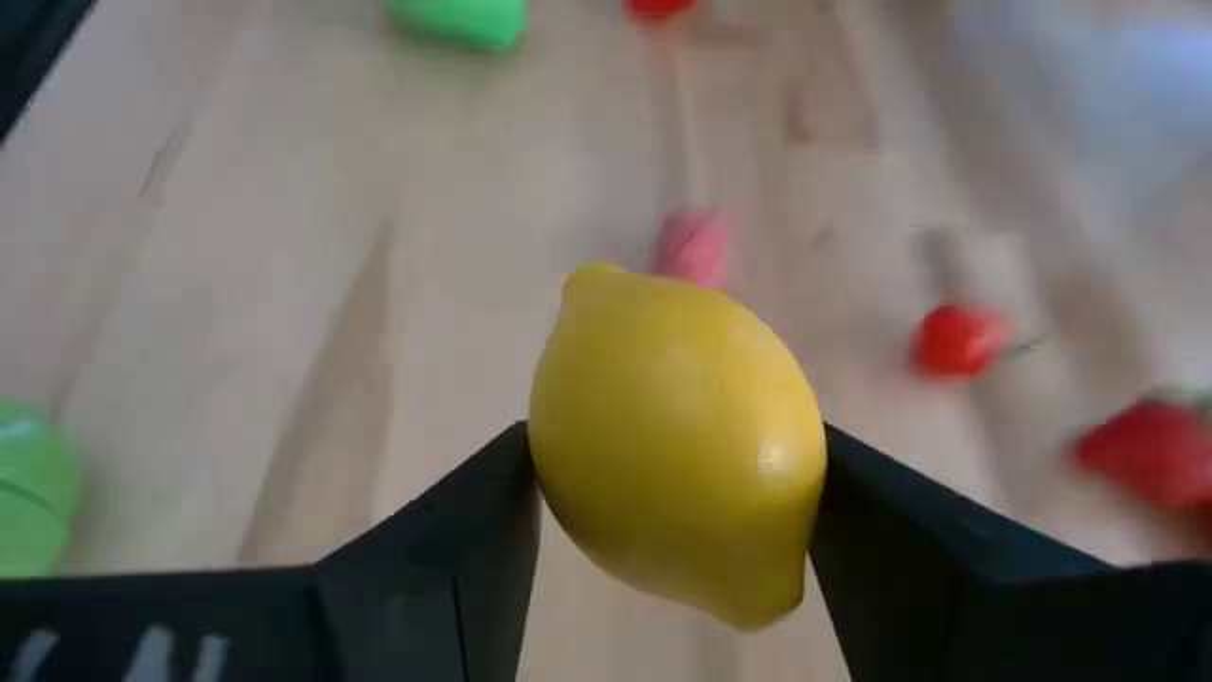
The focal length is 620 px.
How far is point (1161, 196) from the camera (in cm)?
27.3
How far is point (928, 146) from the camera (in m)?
0.265
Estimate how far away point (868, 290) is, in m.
0.220
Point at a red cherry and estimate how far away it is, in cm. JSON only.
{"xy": [961, 338], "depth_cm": 19.1}
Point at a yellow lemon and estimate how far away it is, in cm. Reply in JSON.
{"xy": [678, 429], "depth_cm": 7.6}
